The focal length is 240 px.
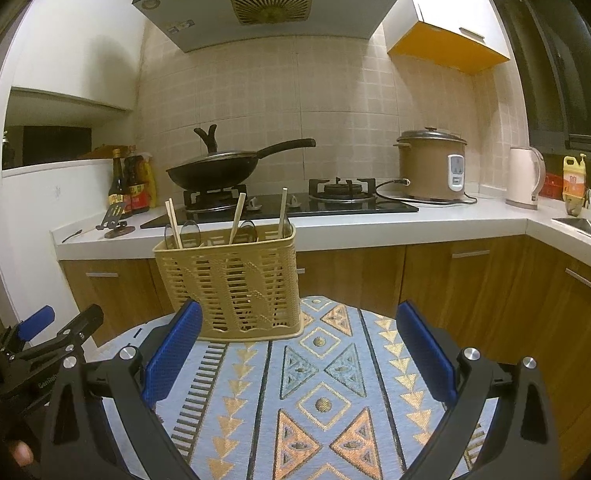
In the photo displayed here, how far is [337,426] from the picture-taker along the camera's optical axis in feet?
0.581

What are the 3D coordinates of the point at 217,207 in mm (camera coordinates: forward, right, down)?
(674, -227, -94)

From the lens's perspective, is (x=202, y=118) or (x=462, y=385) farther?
(x=202, y=118)

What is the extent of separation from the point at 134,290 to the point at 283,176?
0.734 m

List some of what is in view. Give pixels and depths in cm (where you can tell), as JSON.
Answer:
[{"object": "white kitchen counter", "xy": [380, 226], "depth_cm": 45.8}, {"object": "rice cooker", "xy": [433, 165], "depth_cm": 66.5}, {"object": "kettle", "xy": [525, 178]}]

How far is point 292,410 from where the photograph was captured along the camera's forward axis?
0.201m

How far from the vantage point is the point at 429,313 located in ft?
1.825

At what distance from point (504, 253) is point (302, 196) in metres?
0.690

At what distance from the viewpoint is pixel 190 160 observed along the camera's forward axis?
0.615 m

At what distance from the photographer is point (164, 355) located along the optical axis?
72 millimetres

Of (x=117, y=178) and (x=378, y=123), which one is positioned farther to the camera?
(x=378, y=123)

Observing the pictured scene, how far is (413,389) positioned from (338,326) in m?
0.148

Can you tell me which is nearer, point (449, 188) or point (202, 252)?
point (202, 252)

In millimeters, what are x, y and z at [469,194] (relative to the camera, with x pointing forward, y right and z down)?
(952, 858, -226)

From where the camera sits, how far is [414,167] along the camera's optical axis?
0.720m

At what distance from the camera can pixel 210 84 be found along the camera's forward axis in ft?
2.841

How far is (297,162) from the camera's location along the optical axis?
0.989 m

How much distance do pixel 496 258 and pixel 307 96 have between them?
93.7cm
